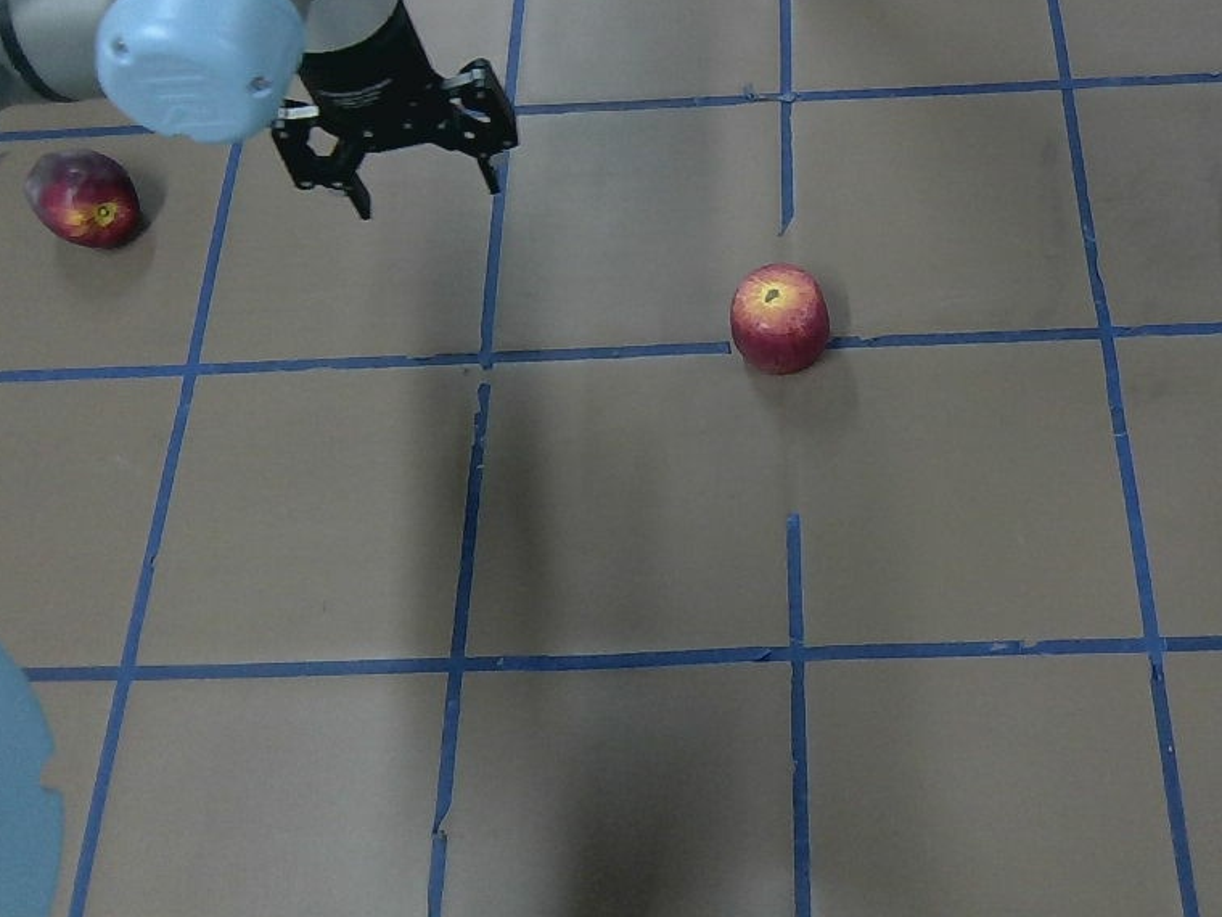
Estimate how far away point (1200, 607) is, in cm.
78.3
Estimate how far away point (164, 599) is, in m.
0.830
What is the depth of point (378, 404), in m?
0.884
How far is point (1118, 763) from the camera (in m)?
0.743
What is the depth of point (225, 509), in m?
0.858
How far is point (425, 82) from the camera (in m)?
0.690
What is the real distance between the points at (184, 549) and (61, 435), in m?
0.151
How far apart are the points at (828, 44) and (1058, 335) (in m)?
0.340
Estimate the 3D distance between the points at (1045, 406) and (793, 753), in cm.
31.7
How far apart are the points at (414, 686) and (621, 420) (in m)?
0.241
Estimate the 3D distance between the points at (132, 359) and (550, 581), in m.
0.401
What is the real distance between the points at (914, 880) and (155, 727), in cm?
53.4
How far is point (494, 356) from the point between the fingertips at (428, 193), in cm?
15.6
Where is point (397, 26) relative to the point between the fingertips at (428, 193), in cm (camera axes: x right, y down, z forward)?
2.5, -7.5, -14.4
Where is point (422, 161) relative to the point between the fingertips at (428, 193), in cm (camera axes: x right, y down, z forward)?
-6.1, -5.6, 18.5
